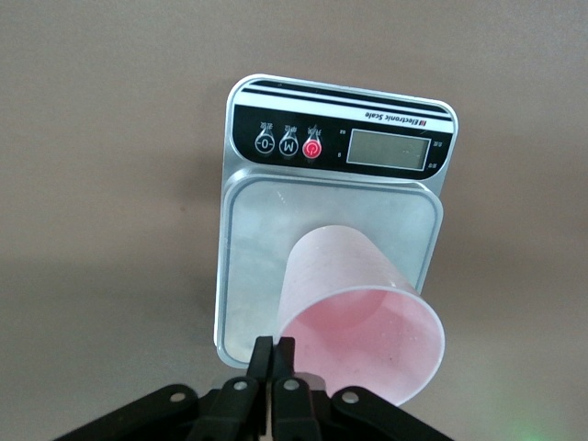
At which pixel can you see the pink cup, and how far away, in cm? [358, 311], 22 cm
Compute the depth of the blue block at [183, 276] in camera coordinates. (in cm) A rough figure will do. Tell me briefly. This photo doesn't show any blue block.
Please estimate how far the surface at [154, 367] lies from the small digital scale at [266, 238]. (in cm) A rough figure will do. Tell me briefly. I'd say 16 cm.
